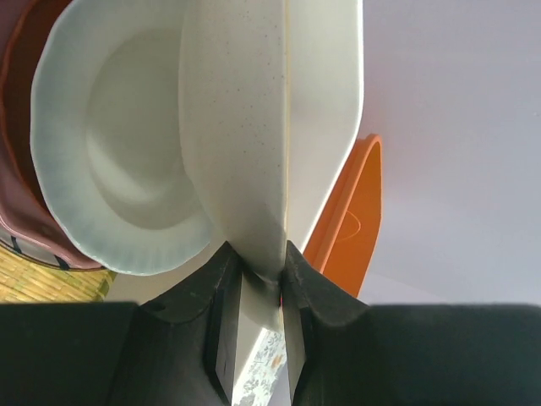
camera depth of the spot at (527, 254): 63 cm
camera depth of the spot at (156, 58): 20 cm
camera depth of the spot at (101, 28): 15 cm
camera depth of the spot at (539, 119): 39 cm
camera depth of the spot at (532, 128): 40 cm
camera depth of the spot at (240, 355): 24 cm
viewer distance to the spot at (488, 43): 34 cm
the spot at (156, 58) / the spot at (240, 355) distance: 20 cm
